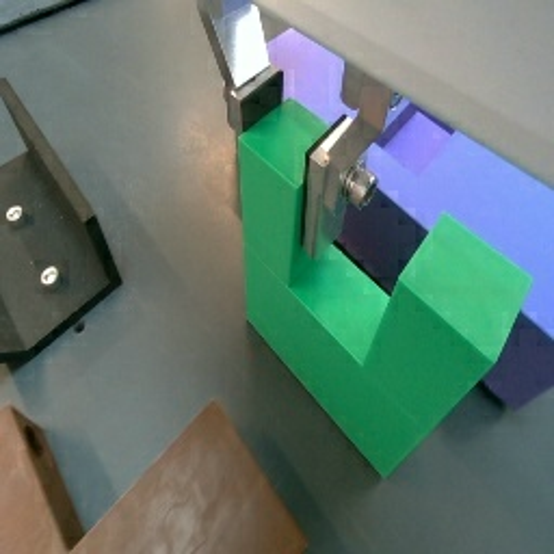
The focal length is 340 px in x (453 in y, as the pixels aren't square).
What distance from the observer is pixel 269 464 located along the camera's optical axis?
0.567 ft

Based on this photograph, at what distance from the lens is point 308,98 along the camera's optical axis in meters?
0.217

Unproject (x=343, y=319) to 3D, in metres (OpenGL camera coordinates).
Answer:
(0.033, -0.014, -0.153)

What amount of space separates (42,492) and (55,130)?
0.724 feet

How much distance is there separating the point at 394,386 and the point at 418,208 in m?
0.083

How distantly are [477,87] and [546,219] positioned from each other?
0.166m

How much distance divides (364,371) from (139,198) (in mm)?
184

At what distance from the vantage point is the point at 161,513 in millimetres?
134

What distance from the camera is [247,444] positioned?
0.578 ft

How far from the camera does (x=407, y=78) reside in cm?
6.9

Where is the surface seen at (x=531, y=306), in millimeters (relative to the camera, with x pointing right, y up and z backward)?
(123, -10, -158)

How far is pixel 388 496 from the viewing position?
16.9 cm

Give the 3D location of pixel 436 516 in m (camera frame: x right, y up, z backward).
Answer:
(0.082, -0.090, -0.167)

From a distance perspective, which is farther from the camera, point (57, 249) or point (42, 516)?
point (57, 249)

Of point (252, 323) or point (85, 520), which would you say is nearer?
point (85, 520)

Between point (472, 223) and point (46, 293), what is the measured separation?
244mm

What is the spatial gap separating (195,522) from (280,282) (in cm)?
8.4

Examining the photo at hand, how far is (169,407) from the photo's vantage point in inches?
7.16

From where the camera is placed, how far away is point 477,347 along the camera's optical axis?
94 mm

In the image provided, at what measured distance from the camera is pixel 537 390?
169mm

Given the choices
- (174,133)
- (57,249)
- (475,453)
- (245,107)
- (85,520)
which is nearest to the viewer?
(245,107)

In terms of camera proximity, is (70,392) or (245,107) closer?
(245,107)

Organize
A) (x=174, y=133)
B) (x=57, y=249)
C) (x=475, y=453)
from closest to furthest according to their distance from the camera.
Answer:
1. (x=475, y=453)
2. (x=57, y=249)
3. (x=174, y=133)
